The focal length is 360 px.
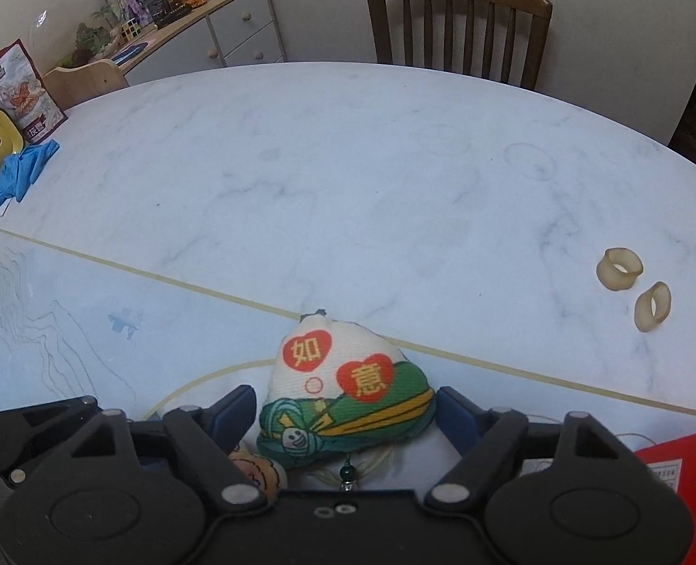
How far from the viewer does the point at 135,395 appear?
18.9cm

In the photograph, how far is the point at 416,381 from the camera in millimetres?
141

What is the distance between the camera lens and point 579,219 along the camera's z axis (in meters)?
0.214

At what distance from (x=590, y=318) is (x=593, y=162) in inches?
6.19

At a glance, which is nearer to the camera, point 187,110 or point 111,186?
point 111,186

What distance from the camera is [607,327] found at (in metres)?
0.173

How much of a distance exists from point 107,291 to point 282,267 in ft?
0.496

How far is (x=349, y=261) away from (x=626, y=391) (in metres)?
0.188

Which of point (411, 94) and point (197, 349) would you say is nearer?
point (197, 349)

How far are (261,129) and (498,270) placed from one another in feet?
0.800

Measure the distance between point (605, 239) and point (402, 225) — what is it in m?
0.150

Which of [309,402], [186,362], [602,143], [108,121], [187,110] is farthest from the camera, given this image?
[108,121]

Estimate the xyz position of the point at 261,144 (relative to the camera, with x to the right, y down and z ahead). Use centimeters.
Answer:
(-7.6, -12.3, 29.3)

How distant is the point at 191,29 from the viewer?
0.602 meters

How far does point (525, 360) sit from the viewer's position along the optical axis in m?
0.173

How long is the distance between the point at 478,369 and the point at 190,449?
0.492 feet

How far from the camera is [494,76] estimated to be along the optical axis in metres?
0.812

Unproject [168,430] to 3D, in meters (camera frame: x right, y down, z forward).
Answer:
(-0.044, 0.036, 0.074)

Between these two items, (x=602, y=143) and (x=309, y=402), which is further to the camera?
(x=602, y=143)

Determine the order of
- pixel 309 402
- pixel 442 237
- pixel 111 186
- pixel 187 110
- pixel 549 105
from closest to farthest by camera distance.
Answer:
pixel 309 402
pixel 442 237
pixel 549 105
pixel 111 186
pixel 187 110

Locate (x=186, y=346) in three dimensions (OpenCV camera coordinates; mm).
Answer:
(-100, 38, 203)

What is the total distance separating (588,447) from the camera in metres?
0.068

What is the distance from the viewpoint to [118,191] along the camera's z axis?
0.303 metres
